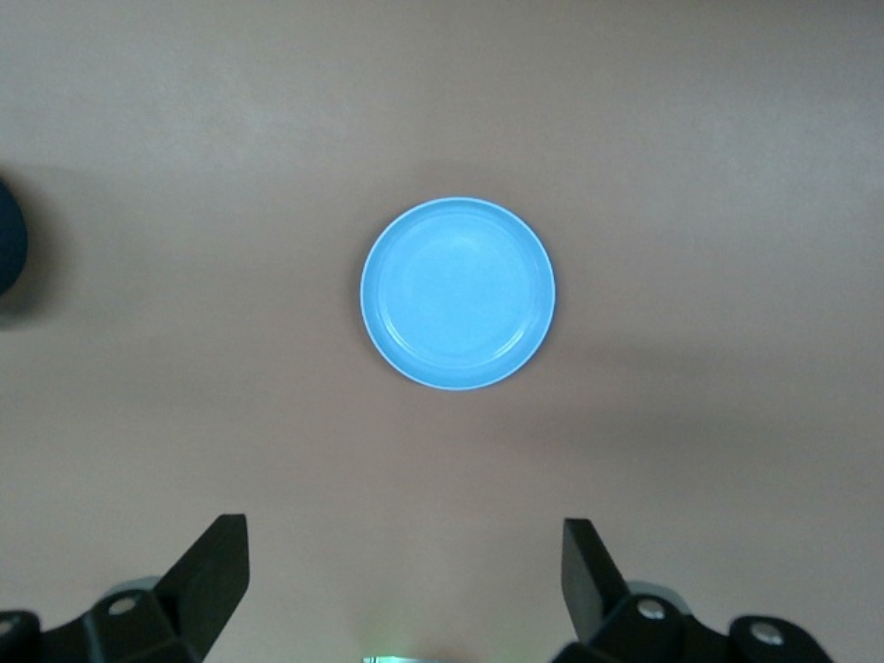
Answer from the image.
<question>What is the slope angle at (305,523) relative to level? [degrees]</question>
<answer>0</answer>
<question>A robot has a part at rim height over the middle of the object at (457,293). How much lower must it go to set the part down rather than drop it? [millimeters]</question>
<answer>12</answer>
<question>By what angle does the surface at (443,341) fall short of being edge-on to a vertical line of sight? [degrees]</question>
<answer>89</answer>
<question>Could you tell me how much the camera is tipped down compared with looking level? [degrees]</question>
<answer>77</answer>
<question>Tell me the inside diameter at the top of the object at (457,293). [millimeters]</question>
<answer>186</answer>
